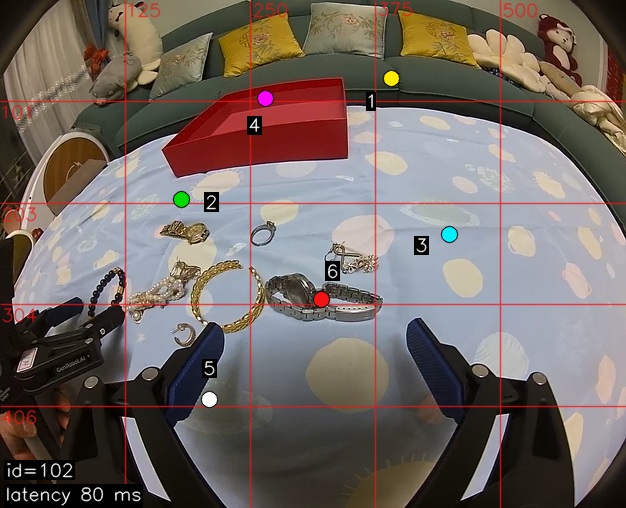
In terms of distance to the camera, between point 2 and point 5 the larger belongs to point 2.
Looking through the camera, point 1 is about 68 centimetres away.
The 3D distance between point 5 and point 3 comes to 21 centimetres.
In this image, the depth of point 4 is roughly 40 centimetres.
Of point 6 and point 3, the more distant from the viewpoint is point 3.
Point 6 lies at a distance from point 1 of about 91 centimetres.
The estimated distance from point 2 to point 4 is 29 centimetres.
